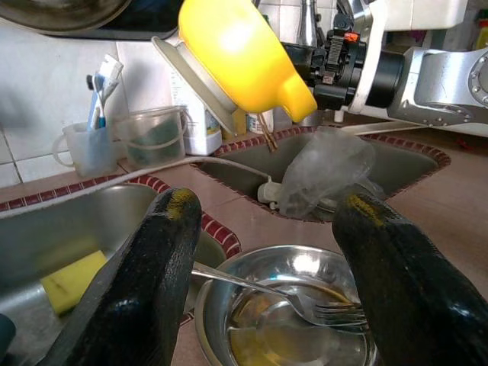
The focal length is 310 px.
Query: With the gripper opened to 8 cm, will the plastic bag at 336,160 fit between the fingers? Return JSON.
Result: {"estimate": false}
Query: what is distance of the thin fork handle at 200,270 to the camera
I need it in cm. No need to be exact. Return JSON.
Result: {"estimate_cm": 25}
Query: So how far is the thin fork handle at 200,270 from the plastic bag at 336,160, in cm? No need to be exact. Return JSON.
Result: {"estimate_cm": 51}
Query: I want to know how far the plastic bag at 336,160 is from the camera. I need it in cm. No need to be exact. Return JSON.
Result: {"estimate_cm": 68}
